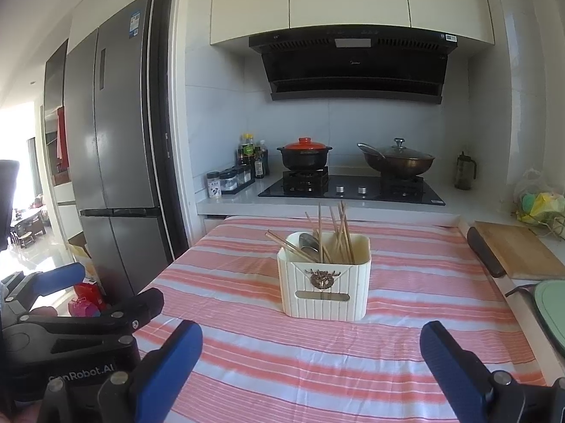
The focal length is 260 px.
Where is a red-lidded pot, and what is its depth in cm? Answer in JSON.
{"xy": [304, 154], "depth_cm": 110.4}
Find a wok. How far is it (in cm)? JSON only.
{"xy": [396, 160], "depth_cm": 97.3}
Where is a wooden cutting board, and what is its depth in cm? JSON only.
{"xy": [520, 253], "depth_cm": 52.2}
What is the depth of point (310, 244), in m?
0.545
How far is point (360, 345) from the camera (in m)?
0.422
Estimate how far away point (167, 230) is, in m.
1.040
